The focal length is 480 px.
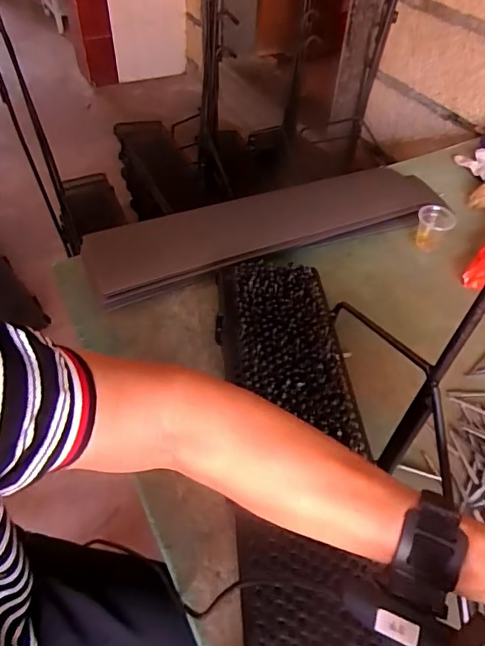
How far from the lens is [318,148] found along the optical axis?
1481 millimetres

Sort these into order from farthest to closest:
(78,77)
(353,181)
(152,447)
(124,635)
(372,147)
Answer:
(78,77) > (372,147) > (353,181) > (124,635) > (152,447)

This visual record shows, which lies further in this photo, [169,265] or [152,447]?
[169,265]

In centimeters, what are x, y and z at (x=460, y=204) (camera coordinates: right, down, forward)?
(45.2, -24.7, 93.3)

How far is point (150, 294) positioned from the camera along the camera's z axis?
701mm

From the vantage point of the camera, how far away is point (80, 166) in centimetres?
169.0

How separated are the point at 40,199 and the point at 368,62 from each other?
47.78 inches

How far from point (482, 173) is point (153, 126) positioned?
0.894 m

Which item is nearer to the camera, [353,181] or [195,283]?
[195,283]

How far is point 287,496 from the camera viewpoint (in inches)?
12.31

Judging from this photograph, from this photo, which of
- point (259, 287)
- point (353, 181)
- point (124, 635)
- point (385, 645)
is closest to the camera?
point (385, 645)

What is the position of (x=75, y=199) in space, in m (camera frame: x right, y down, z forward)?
(-0.500, -0.382, 1.443)

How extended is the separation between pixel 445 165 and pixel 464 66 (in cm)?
36.7

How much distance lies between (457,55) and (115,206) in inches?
41.04

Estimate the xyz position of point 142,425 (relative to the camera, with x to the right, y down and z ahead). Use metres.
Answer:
(-0.060, 0.061, 0.308)

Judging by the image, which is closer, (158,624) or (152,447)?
(152,447)

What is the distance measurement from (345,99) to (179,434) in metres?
1.430

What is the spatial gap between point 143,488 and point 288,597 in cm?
19.8

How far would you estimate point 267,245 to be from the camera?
77.8 centimetres

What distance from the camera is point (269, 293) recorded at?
62.4 cm

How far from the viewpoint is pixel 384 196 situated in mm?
857

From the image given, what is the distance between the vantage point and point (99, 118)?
1.961 m

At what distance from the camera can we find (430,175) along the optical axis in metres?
0.966
